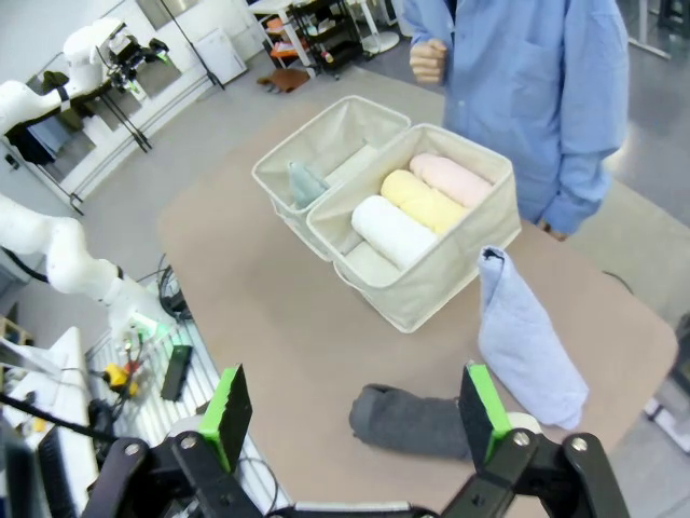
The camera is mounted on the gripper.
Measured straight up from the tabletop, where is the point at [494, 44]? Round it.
25 cm

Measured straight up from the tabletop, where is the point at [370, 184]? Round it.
10 cm

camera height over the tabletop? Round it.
56 cm

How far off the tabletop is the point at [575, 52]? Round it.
25 cm

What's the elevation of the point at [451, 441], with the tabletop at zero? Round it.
7 cm

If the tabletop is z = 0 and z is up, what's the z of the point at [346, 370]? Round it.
0 cm

